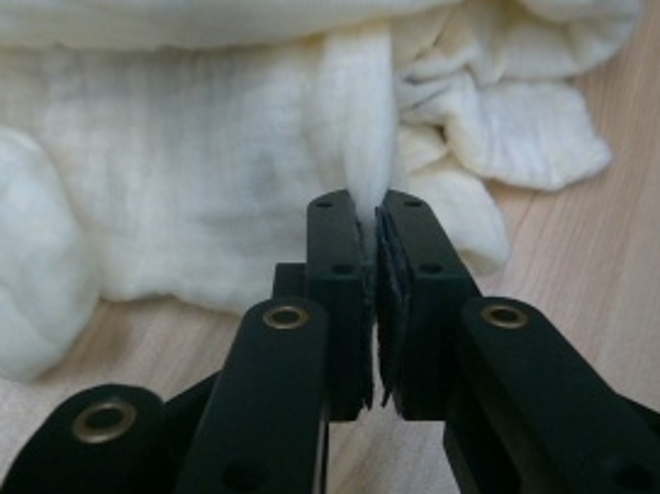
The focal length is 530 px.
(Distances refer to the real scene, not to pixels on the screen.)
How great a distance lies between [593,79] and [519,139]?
4.5 cm

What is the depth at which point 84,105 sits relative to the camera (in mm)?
121

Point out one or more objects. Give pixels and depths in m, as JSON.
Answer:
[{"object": "cloth", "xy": [176, 183], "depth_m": 0.117}]

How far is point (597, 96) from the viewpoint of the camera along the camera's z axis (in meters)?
0.158

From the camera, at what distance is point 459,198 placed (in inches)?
5.04

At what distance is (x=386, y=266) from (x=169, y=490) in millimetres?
51

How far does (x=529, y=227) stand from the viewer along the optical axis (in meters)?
0.138

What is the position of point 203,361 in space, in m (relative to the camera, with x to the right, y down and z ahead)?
(-0.028, 0.025, 0.118)

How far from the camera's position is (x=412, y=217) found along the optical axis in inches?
3.78

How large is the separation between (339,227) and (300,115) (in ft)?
0.111

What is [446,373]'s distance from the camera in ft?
0.269

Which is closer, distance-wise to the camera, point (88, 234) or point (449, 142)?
point (88, 234)

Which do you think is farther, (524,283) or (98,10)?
(524,283)

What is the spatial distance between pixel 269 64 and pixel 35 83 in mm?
54

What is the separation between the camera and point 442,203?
4.99 inches

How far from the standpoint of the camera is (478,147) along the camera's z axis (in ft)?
0.424

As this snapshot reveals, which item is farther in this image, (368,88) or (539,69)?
(539,69)

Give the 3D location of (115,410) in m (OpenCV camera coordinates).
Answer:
(-0.025, 0.019, 0.062)
